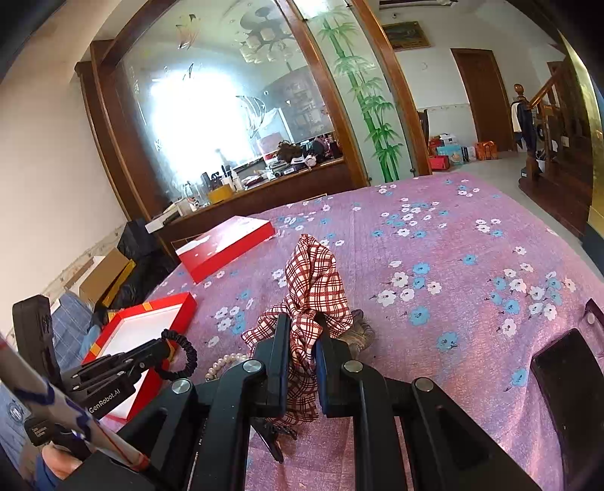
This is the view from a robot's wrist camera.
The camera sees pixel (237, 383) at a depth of 2.6 inches.
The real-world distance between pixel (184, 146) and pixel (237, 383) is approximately 54.3 inches.
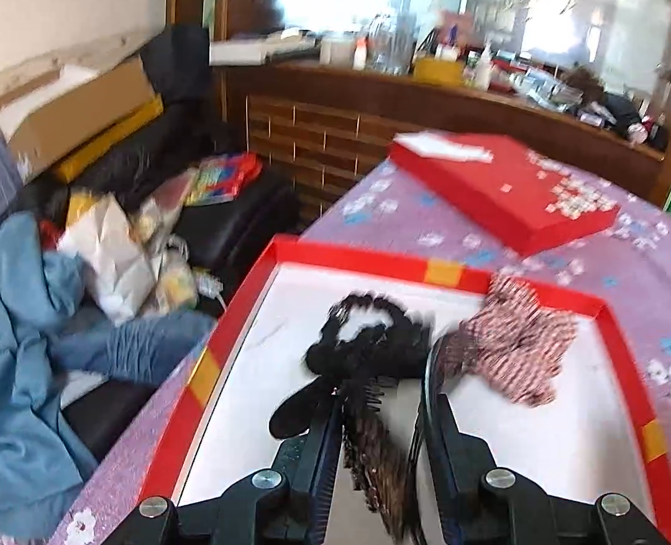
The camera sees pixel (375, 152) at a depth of 34.5 inches.
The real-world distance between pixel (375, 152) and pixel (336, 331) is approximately 28.5 inches.
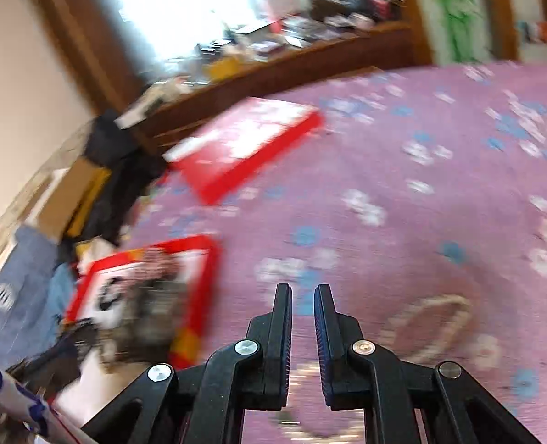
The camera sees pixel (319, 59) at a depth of 25.1 inches.
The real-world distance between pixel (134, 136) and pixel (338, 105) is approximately 44.1 inches.
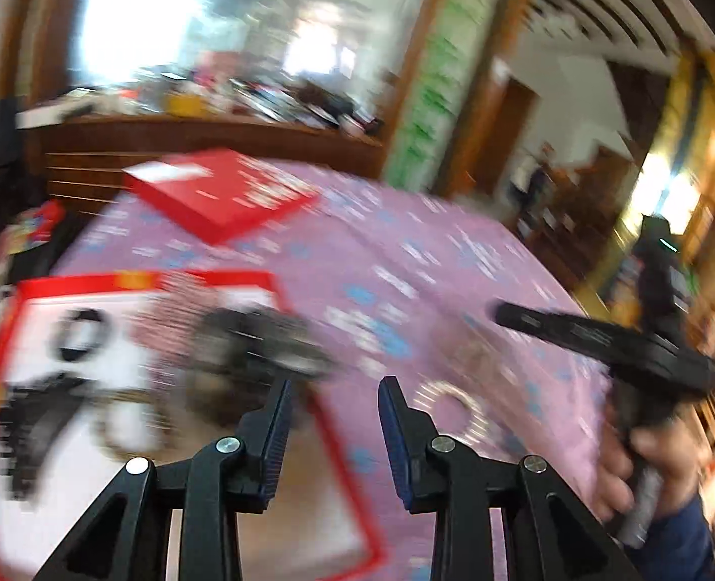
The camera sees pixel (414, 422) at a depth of 3.4 inches.
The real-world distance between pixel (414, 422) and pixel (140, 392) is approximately 7.5 inches.
